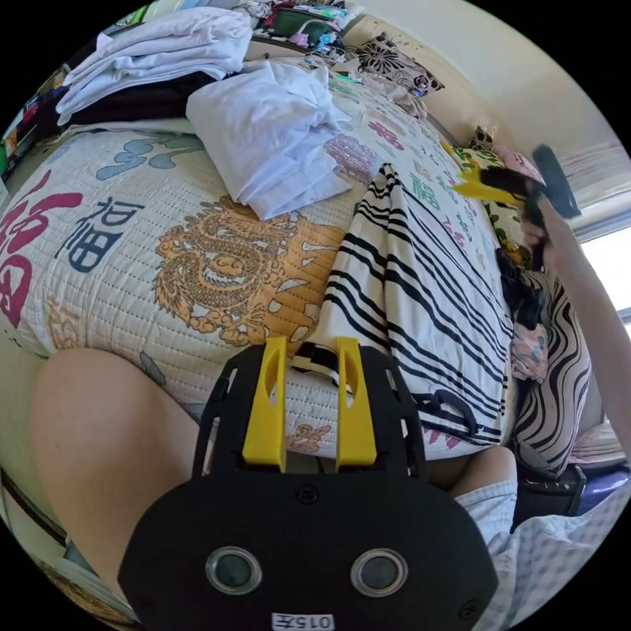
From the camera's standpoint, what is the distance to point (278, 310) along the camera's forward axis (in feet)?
0.610

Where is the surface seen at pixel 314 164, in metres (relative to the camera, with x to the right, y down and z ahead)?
(-0.001, -0.194, 0.224)

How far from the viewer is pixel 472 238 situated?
0.495m

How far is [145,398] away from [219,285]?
0.366 feet

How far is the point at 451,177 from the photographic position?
0.623m

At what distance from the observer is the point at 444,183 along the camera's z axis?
20.67 inches

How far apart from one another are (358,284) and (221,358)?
0.153 metres

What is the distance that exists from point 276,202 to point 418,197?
0.355 m

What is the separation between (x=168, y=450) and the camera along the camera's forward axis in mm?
104

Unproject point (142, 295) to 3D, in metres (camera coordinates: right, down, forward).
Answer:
(-0.142, -0.020, 0.133)

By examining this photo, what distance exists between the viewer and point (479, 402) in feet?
1.020

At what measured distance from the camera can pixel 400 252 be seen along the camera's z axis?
9.64 inches

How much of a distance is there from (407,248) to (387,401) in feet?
0.748

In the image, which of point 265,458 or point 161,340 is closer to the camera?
point 265,458

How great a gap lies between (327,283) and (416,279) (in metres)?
0.127

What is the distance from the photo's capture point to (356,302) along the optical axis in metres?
0.216

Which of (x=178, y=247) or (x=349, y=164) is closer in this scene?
(x=178, y=247)

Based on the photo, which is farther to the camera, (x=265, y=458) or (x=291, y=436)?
(x=291, y=436)

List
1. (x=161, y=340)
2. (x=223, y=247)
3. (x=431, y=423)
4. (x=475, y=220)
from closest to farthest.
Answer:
1. (x=161, y=340)
2. (x=223, y=247)
3. (x=431, y=423)
4. (x=475, y=220)

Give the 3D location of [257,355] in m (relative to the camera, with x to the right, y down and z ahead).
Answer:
(-0.030, 0.020, 0.101)

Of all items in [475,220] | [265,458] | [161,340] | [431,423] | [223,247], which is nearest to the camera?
[265,458]

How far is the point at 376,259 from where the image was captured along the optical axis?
0.242m
